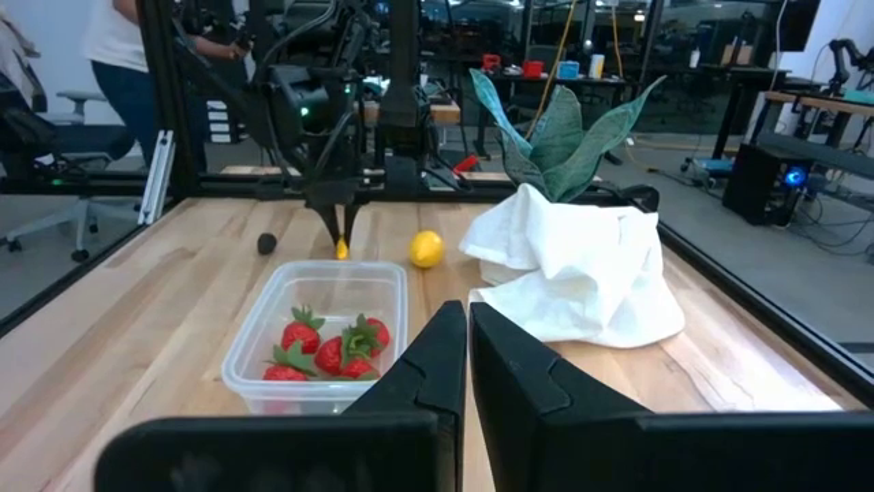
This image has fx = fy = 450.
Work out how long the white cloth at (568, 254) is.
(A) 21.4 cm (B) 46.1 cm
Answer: A
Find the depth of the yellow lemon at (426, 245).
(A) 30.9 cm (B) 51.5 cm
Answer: B
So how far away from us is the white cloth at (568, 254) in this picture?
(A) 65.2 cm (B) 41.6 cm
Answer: B
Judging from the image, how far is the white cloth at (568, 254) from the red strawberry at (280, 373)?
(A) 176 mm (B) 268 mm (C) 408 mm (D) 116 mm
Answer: B
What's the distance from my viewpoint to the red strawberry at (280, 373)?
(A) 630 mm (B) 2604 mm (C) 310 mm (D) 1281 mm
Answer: C
